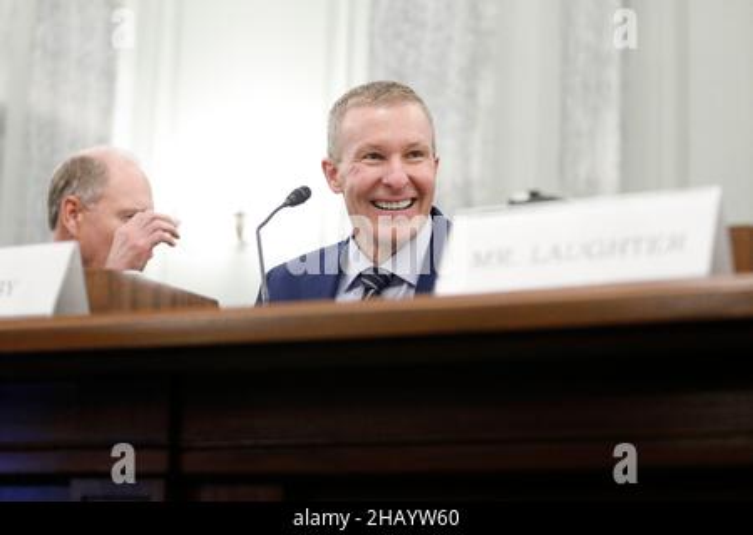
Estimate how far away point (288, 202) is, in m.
2.45
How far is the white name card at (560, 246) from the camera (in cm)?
179.7
